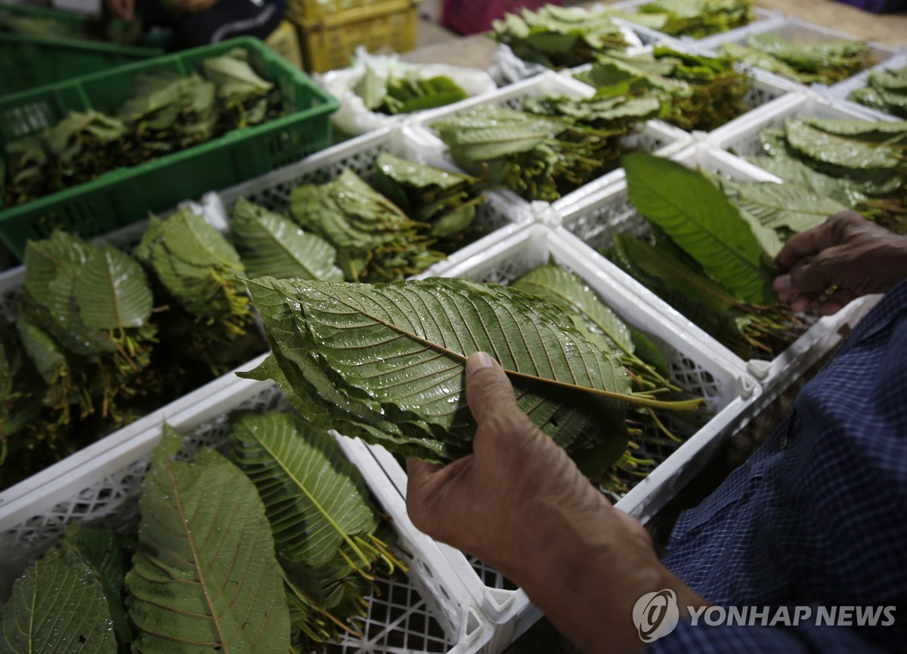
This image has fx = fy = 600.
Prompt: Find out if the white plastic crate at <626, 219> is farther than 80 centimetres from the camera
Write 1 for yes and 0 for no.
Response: 0

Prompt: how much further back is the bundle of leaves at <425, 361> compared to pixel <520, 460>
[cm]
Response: 4.6

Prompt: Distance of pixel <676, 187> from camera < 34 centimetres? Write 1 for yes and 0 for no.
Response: 0

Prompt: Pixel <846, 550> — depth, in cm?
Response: 20.2

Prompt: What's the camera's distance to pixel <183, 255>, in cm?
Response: 43.1

